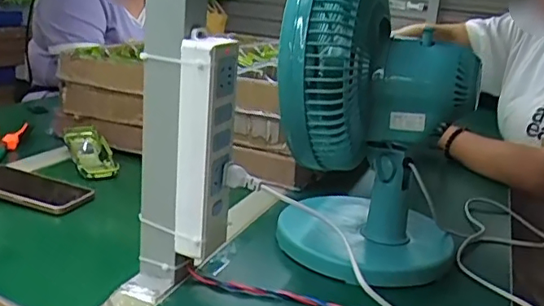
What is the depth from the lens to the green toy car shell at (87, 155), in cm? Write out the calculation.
Opposite edges: (76, 126), (104, 178)
Physical size across the line of sight ≈ 9.1 cm
Size in pixels = √((104 − 76)² + (178 − 126)²) = 59 px
Focal length ≈ 560 px
Distance = focal length × physical size / size in pixels = 560 × 9.1 / 59 = 86.4 cm
